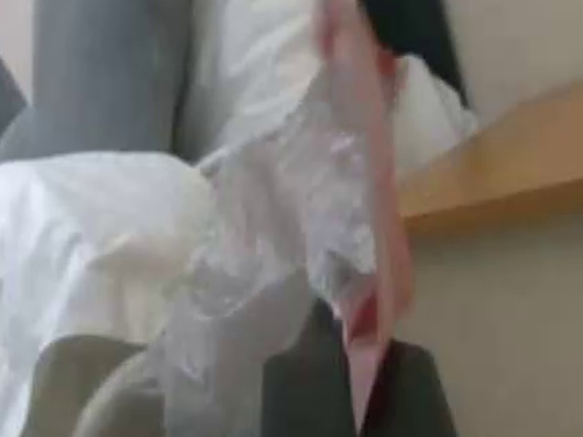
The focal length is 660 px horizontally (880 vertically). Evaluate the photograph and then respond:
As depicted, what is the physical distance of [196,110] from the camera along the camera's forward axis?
83.6 cm

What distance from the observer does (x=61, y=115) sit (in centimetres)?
75.9

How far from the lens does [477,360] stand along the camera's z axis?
512 millimetres

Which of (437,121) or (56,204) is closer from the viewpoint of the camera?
(56,204)

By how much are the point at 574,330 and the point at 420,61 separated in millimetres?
465

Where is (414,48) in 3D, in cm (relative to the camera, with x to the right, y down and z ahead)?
(15.9, -16.4, 86.6)

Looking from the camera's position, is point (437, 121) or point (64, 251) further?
point (437, 121)

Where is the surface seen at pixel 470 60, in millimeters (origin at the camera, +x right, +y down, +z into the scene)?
(231, -152, 863)

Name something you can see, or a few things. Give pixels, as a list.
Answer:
- garbage bag (288,199)

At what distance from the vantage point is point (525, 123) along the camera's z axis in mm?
661

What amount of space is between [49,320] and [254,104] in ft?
1.347

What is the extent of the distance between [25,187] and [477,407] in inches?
14.93

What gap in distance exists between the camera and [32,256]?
46.1 centimetres

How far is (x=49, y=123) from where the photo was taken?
77.4 centimetres

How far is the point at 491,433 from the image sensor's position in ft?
1.713

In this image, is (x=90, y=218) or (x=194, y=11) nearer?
(x=90, y=218)

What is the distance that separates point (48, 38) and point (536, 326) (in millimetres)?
627

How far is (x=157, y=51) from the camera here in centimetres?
77.3
